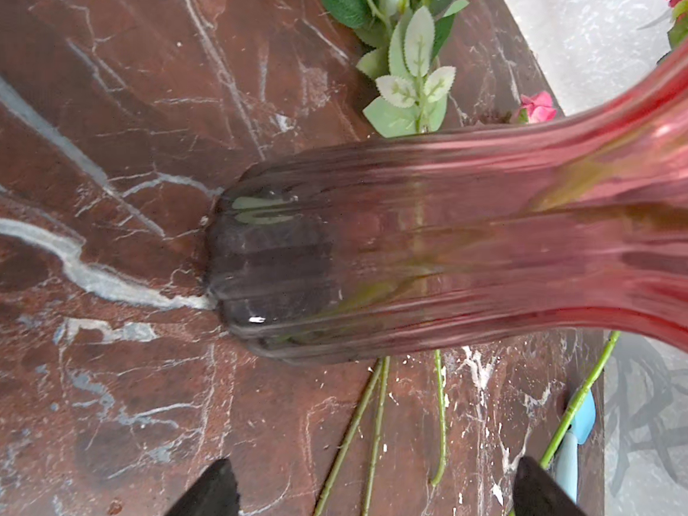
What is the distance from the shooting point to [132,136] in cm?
19.1

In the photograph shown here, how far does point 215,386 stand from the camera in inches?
8.15

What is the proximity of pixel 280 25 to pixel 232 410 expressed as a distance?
0.711 ft

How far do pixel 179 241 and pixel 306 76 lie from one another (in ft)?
0.447

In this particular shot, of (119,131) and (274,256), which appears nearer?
(274,256)

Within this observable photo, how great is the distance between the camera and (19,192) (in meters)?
0.162

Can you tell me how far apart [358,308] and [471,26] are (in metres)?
0.419

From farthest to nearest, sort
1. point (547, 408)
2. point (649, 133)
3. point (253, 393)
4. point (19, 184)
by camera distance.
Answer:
point (547, 408), point (253, 393), point (19, 184), point (649, 133)

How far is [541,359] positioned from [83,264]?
50.3 centimetres

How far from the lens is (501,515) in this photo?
1.293ft

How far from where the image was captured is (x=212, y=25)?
222mm

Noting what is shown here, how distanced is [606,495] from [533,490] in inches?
32.79

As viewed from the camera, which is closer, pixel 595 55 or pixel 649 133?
pixel 649 133

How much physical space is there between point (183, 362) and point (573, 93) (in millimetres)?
743

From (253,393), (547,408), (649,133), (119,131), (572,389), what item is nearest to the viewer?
(649,133)

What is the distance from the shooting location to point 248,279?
173 mm

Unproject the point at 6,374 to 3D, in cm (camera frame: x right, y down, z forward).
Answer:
(-12.2, 4.0, 15.6)

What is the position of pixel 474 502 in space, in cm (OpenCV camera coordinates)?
(12.1, 21.0, 36.0)

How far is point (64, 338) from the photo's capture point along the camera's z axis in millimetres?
168

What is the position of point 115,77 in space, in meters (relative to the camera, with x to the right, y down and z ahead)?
(-0.102, -0.076, 0.188)

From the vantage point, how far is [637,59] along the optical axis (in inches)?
23.01

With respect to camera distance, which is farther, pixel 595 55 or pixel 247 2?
pixel 595 55

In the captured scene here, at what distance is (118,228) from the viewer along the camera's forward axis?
18.3 cm
